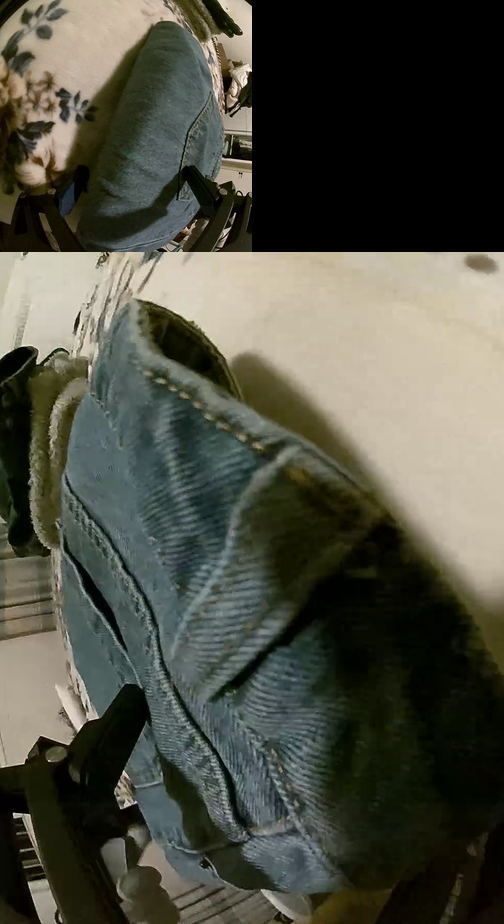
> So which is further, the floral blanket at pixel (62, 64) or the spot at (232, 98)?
The spot at (232, 98)
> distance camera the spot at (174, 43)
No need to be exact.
Approximately 9 cm
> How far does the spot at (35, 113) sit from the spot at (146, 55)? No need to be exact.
Approximately 11 cm
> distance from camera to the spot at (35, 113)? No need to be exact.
Approximately 7 cm
